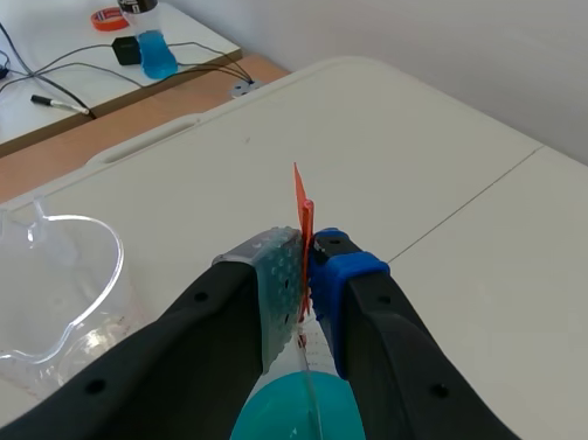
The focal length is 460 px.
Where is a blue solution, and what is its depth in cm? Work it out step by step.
Position in the image: (158, 61)
Edges: (141, 61), (167, 48)
Size in the image = sqrt((167 - 141)^2 + (61 - 48)^2) = 29 px
Actual size: about 5.9 cm
Distance = focal length * actual size / size in the image = 460 * 5.9 / 29 = 93.6 cm
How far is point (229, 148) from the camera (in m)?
0.44
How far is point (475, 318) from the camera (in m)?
0.31
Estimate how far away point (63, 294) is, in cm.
29.8
